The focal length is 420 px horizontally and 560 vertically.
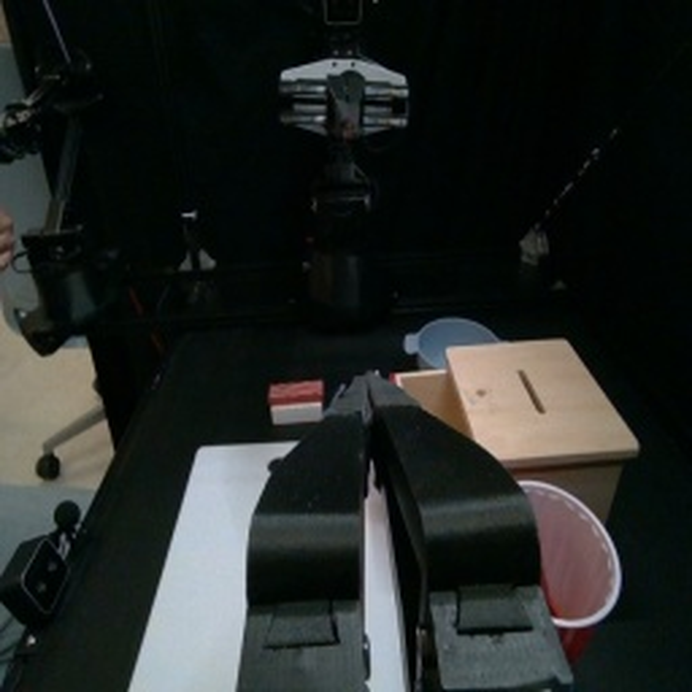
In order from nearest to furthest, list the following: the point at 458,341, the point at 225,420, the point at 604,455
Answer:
the point at 604,455 < the point at 225,420 < the point at 458,341

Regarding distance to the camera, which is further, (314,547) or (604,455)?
(604,455)

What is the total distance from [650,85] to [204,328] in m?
0.737

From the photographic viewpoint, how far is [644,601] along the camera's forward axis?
0.390 meters

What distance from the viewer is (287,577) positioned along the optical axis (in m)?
0.070

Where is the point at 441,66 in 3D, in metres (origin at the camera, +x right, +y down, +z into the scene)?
(0.171, -0.386, 0.772)

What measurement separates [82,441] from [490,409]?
1652 millimetres

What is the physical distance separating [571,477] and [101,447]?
1.639 m

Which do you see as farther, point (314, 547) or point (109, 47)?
point (109, 47)

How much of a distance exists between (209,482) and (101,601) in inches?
5.29

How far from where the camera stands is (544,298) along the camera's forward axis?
0.774 meters

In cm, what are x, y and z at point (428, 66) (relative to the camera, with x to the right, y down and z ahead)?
(14.6, -38.6, 77.2)

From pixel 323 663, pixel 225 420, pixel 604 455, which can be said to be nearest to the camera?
pixel 323 663

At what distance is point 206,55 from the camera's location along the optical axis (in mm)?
740

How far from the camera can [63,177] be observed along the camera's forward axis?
2.202 ft

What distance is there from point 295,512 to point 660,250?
0.700 metres

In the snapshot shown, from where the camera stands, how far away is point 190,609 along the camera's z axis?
15.12 inches

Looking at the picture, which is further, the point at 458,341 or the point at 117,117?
the point at 117,117

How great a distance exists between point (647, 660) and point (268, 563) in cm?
43.3

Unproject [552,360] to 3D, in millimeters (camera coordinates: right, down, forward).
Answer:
(217, 11, 448)

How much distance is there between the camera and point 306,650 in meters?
0.066

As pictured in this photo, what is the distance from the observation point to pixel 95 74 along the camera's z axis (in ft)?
2.407

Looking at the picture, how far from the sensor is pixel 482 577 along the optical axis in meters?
0.071
